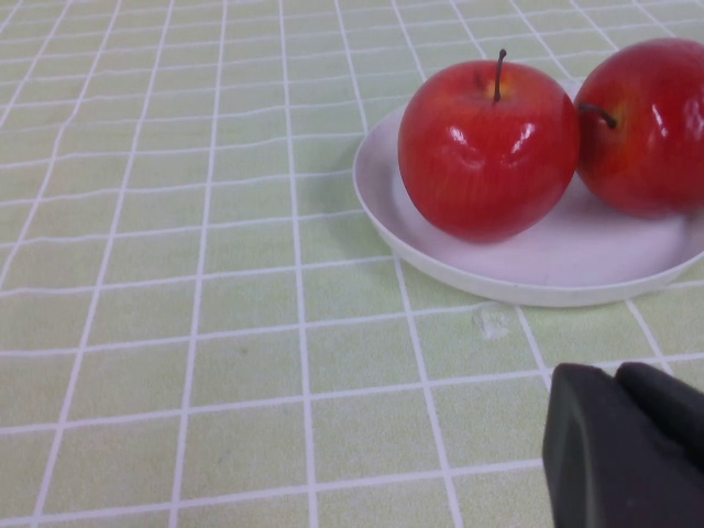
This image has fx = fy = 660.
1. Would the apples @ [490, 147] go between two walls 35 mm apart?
no
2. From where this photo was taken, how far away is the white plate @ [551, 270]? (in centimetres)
30.6 cm
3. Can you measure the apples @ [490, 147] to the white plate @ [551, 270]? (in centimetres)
6.8 cm
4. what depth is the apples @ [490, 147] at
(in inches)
10.9 in
